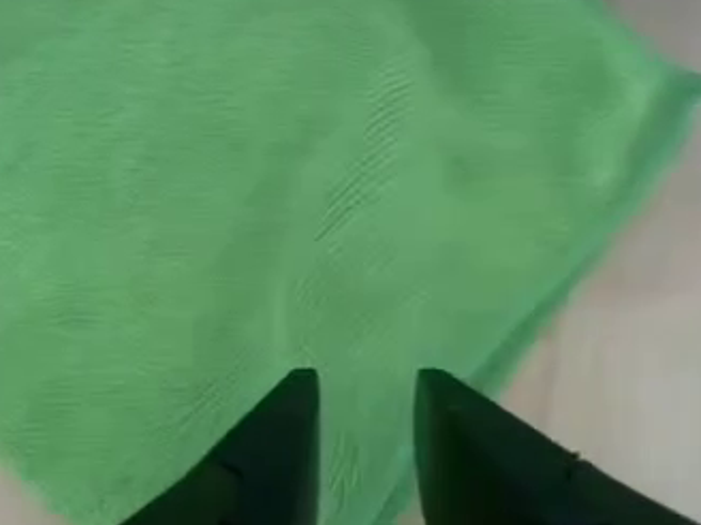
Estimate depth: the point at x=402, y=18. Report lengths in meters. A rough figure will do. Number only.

0.19

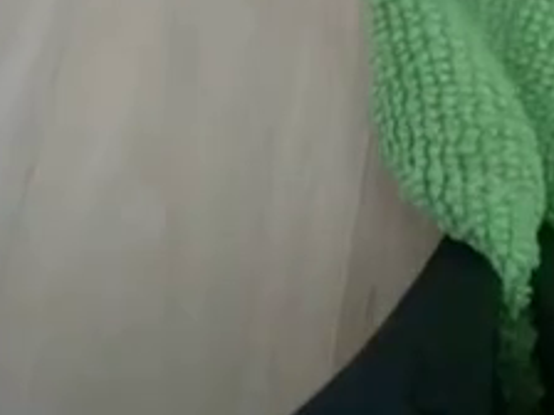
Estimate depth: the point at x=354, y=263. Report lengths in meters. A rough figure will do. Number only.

0.10

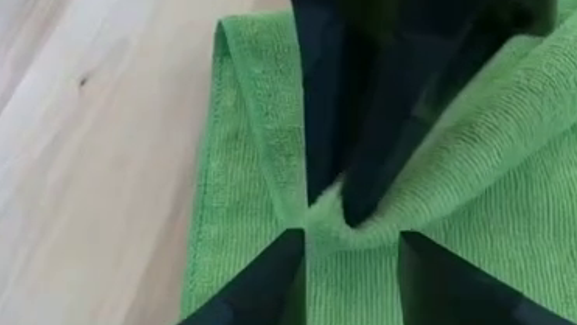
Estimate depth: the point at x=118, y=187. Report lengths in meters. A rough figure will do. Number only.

0.21

